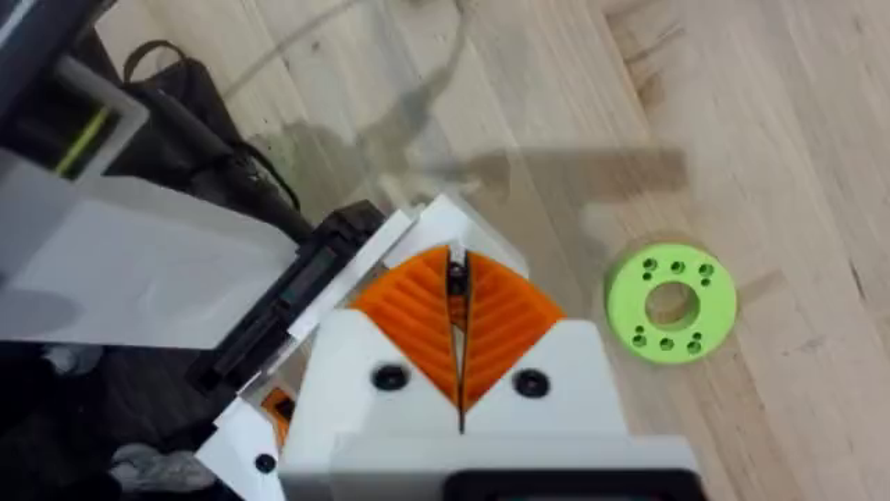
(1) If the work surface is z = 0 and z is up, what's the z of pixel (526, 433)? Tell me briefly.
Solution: Its height is 31.5cm.
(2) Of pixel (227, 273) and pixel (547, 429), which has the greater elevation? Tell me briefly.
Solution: It's pixel (547, 429).
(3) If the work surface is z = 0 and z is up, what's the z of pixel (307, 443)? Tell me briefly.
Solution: It's 32.0cm up.
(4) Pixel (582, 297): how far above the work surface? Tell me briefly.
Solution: Its height is 0.0cm.
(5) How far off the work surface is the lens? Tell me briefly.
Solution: It's 39.2cm up.
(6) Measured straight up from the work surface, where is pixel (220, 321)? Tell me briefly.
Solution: Its height is 20.6cm.
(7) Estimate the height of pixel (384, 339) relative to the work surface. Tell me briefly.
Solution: Its height is 29.6cm.
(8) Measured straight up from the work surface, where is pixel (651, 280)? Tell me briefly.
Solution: Its height is 1.9cm.
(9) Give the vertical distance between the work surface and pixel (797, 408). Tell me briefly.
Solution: It's 0.0cm up.
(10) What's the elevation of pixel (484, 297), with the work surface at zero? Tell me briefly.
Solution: It's 27.4cm up.
